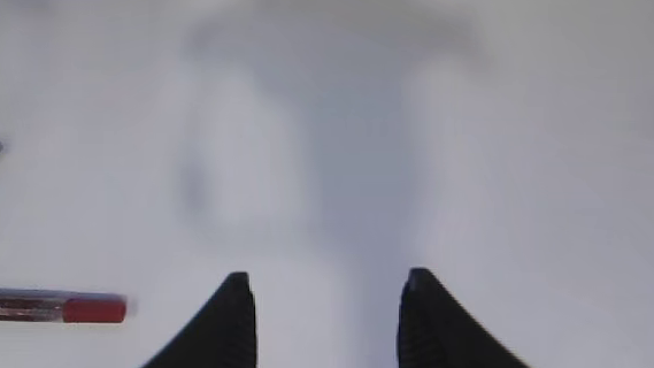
For the fingertips to be even with the red pen at x=40, y=308, the arm must advance 17.3 cm.
Getting the TCP in line with the red pen at x=40, y=308 takes 16.3 cm to the left and 13.9 cm down.
